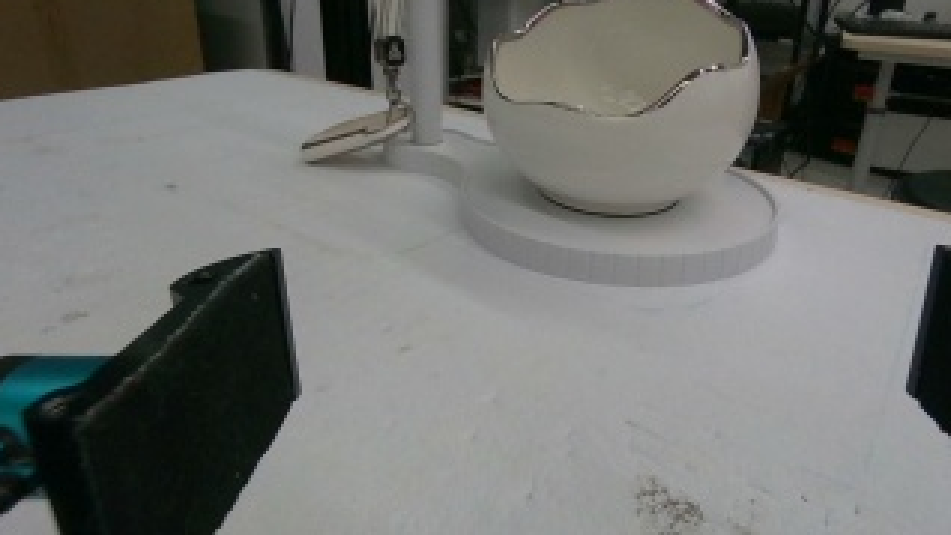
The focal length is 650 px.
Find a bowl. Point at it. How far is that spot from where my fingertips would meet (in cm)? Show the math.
Where the fingertips would meet: at (583, 285), depth ≈ 11.2 cm
Bowl: at (620, 115), depth ≈ 26.9 cm
Ahead = object depth - fingertip depth = 26.9 - 11.2 = 15.7 cm
Right of the fingertips ≈ 2.8 cm
Down from the fingertips ≈ -6.1 cm
Distance = √(ahead² + right² + down²) = √(15.7² + 2.8² + (-6.1)²) = 17.1 cm
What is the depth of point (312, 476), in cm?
17.6
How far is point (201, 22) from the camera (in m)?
2.433
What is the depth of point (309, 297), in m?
0.264
